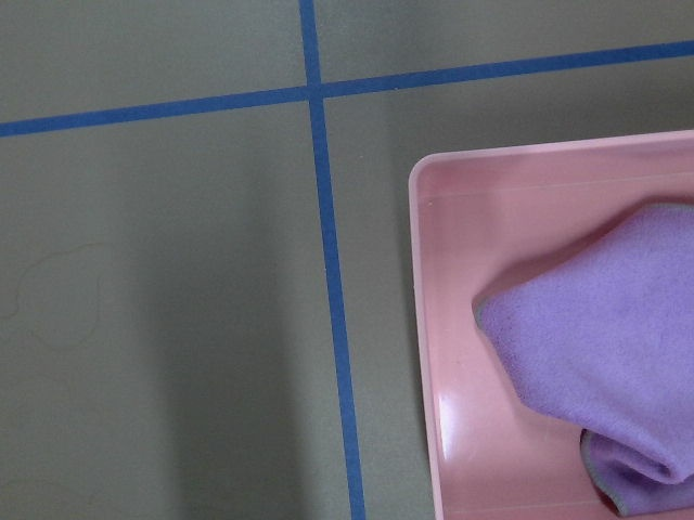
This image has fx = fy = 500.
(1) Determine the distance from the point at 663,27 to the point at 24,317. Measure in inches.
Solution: About 19.5in apart.
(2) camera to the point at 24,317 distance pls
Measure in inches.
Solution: That's 14.3in.
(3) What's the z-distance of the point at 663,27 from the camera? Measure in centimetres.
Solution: Around 34.3cm.
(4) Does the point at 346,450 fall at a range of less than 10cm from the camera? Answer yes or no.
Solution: No.
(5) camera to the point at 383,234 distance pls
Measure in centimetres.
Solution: That's 35.2cm.
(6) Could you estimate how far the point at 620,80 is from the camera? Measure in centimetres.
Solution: The point at 620,80 sits about 34.4cm away.
